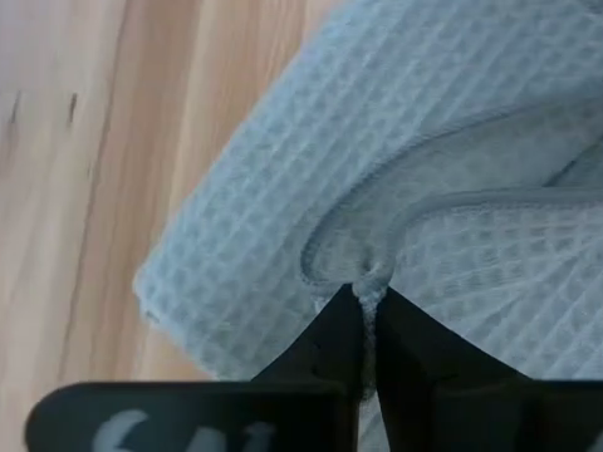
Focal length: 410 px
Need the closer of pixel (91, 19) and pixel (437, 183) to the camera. Pixel (437, 183).
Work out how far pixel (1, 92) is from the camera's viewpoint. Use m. 0.183 m.
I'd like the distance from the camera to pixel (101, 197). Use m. 0.166 m.
